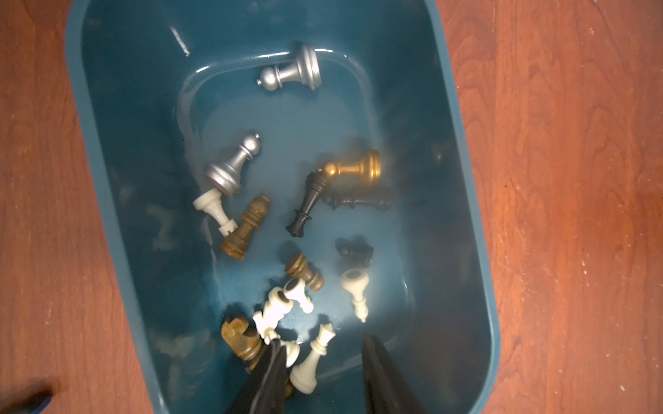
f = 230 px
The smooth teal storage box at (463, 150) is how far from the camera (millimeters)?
117 mm

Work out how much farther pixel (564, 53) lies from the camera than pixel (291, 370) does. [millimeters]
46 mm

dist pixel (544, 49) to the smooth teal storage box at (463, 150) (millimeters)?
186 mm

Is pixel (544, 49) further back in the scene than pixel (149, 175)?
yes

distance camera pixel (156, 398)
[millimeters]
96 mm

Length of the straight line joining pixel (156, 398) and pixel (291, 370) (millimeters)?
87 mm

